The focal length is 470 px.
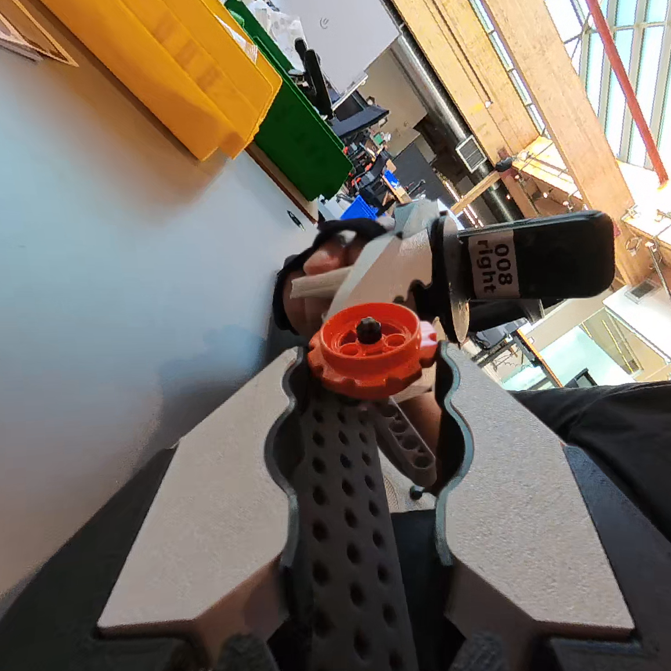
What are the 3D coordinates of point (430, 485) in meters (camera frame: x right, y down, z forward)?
(0.078, 0.121, 0.351)

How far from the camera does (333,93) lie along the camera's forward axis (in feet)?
12.255

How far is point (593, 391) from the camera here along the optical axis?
386 mm

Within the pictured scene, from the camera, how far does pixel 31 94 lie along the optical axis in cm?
32.7

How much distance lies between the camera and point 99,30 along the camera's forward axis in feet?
1.503

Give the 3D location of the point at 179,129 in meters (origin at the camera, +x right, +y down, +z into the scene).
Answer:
(-0.144, -0.191, 0.495)

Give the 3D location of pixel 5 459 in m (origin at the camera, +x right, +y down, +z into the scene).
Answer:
(-0.099, 0.040, 0.149)

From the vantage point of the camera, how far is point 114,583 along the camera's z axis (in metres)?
0.067

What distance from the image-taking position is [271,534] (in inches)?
2.88

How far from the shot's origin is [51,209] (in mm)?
259

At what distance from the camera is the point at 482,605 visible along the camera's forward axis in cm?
6.1

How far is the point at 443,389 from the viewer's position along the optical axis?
0.395 feet
